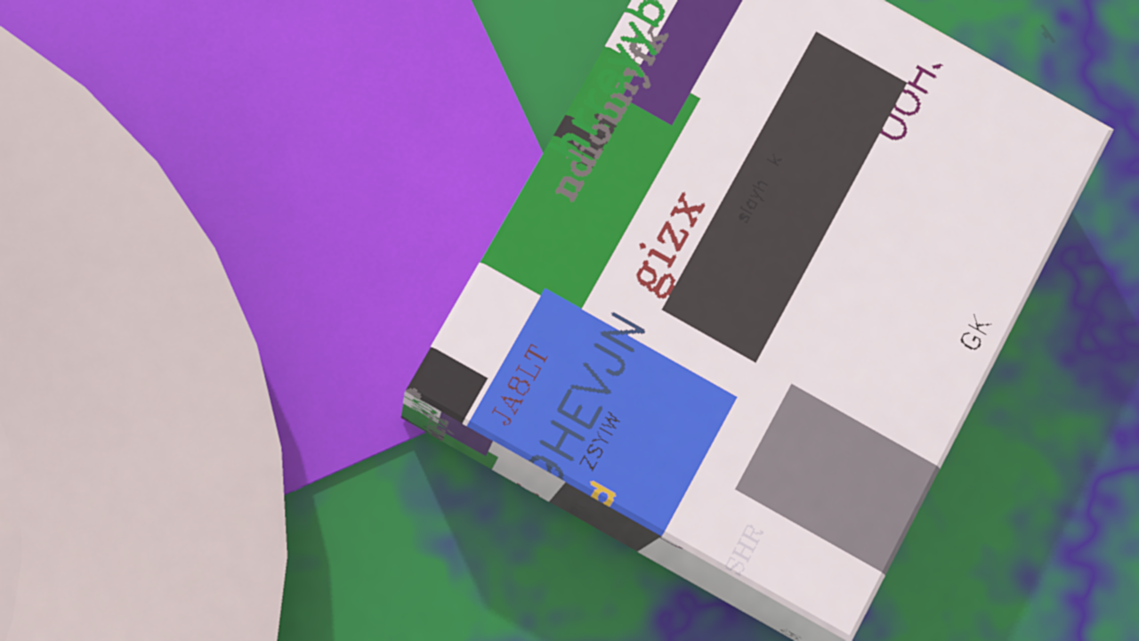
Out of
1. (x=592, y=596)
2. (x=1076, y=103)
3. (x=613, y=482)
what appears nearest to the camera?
(x=613, y=482)

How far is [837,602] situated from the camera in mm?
310

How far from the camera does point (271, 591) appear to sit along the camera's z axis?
1.037 ft

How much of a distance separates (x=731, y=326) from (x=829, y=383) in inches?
0.66

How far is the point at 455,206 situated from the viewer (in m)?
0.345

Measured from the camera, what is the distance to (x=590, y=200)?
318 mm

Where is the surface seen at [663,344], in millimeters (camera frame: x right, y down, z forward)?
(14, 4, 315)

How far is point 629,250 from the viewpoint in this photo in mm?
317

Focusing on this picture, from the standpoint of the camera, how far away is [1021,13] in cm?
36.3

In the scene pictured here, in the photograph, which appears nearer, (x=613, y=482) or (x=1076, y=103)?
(x=613, y=482)

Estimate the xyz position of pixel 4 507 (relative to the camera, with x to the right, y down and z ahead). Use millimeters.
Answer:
(-86, 29, 325)

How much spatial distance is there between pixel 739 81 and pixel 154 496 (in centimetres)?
10.9

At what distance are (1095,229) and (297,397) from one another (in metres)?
0.136

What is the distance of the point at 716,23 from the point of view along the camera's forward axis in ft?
1.067

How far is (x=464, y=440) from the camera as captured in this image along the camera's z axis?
32.4 centimetres

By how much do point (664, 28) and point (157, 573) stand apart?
112 millimetres

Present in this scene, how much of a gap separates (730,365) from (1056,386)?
67mm

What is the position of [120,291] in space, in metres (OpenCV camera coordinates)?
(-0.069, -0.004, 0.325)

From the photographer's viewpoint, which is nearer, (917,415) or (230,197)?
(917,415)

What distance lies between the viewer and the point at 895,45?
327 mm

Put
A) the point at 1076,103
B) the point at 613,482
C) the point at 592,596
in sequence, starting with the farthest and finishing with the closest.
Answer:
the point at 1076,103
the point at 592,596
the point at 613,482

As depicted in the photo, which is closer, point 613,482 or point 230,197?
point 613,482

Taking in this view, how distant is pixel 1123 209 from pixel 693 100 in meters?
0.084
